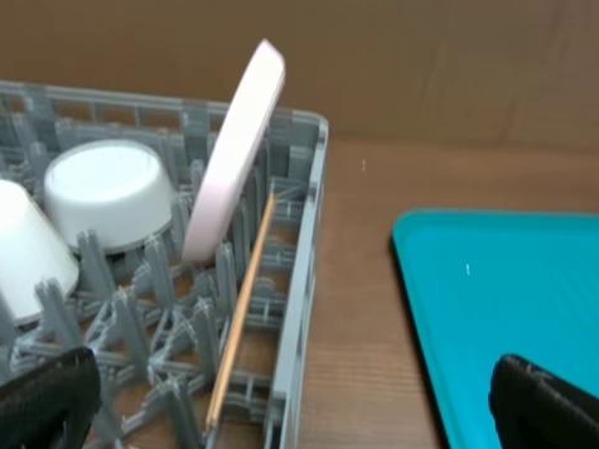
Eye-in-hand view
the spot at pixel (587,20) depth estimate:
52 cm
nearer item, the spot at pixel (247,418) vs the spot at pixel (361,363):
The spot at pixel (247,418)
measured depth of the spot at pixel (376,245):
44 cm
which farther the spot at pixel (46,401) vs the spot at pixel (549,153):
The spot at pixel (549,153)
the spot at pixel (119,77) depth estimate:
58 cm
